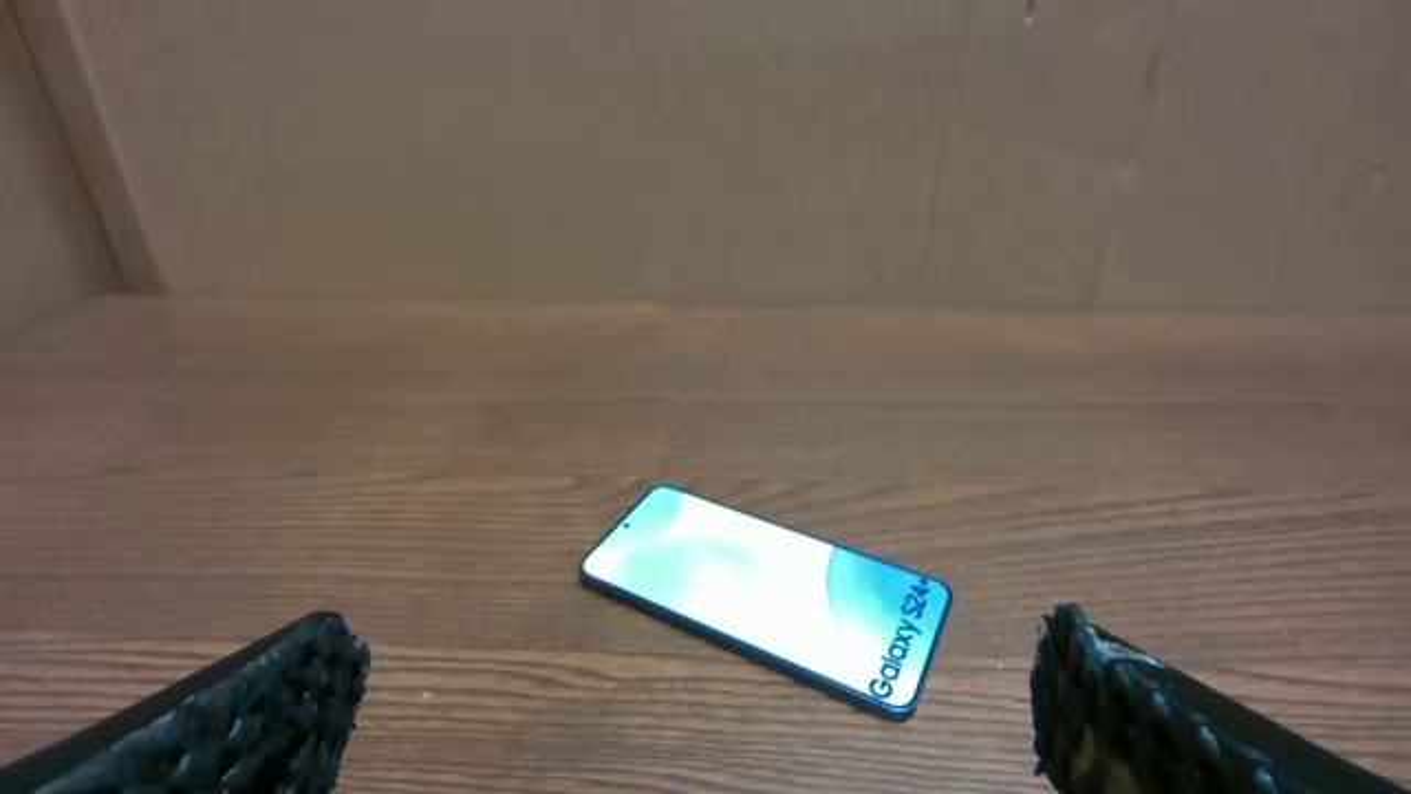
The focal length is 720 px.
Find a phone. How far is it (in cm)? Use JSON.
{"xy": [825, 614], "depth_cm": 30.8}
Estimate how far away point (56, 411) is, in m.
0.475
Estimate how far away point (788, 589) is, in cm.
32.0
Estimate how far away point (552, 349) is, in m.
0.553
